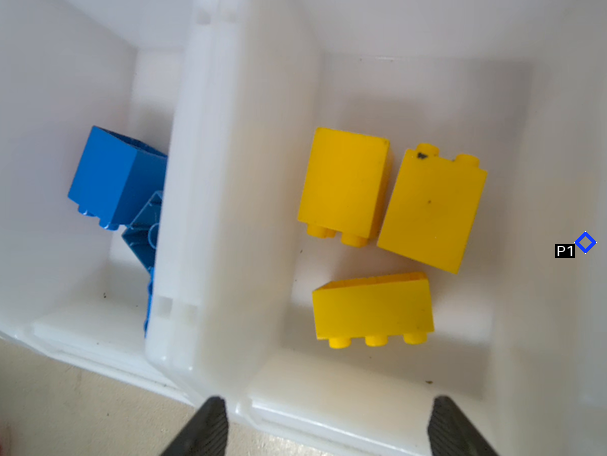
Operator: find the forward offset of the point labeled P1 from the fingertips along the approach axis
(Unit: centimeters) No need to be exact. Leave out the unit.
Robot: 1
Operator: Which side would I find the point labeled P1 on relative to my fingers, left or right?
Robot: right
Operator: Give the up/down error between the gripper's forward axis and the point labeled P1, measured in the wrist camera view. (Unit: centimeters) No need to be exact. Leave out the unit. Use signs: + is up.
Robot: +5
